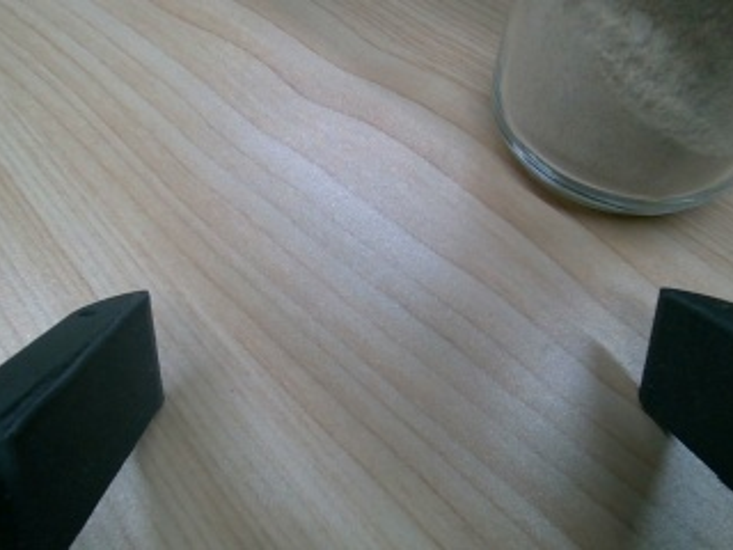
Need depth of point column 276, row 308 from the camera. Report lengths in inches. Roughly 4.8in from the viewpoint.
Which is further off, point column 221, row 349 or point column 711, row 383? Looks like point column 221, row 349.
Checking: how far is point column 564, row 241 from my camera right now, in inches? Roughly 5.2in from the viewpoint.
